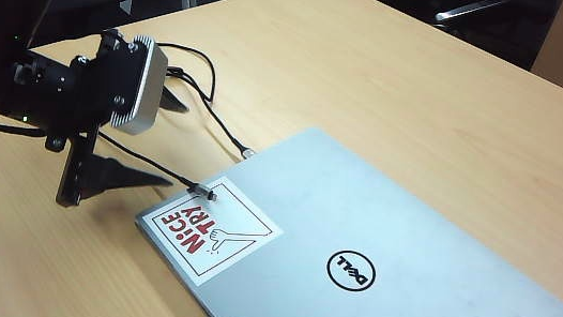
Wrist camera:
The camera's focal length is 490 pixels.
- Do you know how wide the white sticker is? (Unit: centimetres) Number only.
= 8.8
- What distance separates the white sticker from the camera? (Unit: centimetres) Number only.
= 42.0
